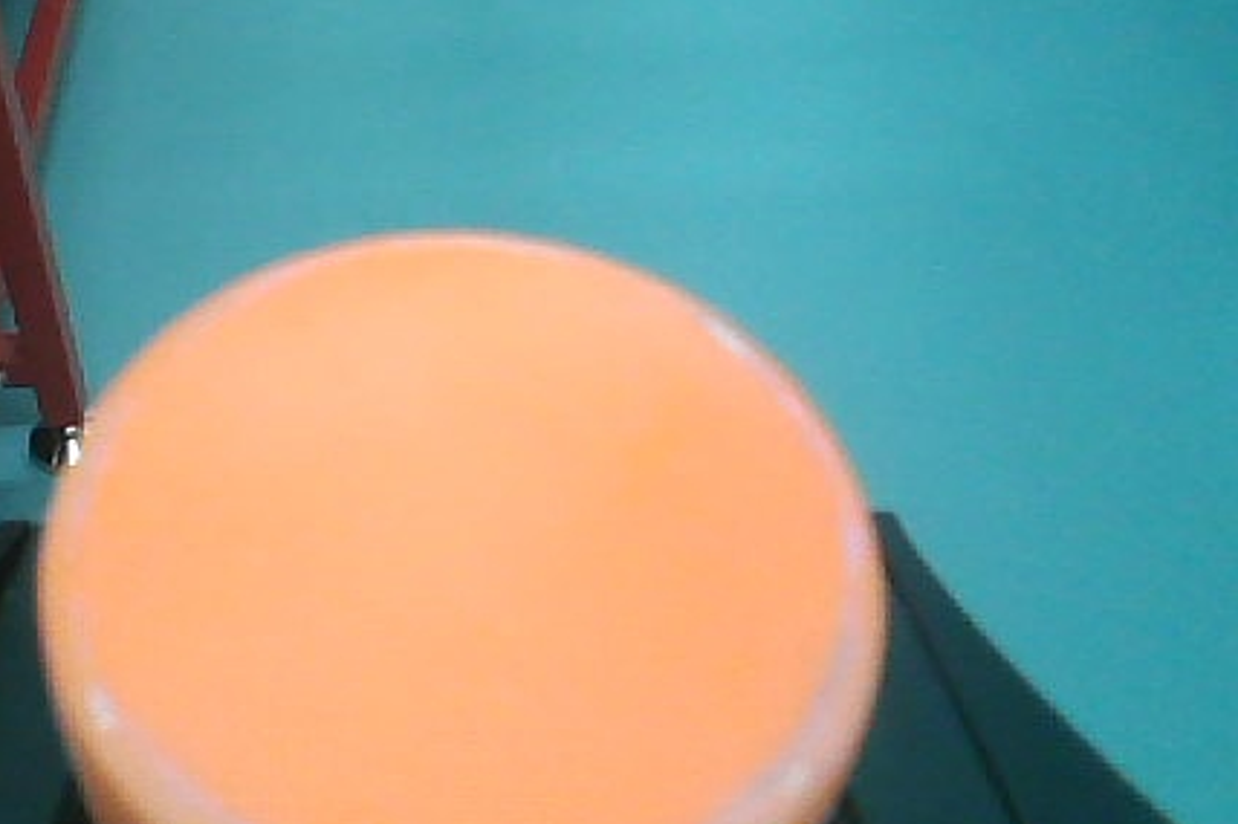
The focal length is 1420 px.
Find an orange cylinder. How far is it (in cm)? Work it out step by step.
Position in the image: (461, 539)
Opposite edges: (39, 595), (886, 595)
Size in the image = 886 - 39 = 847 px
True size ≈ 5.0 cm
Depth = focal length * true size / size in the image = 1420 * 5.0 / 847 = 8.4 cm
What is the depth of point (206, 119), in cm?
182.9
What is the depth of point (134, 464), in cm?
9.2
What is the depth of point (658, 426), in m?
0.09
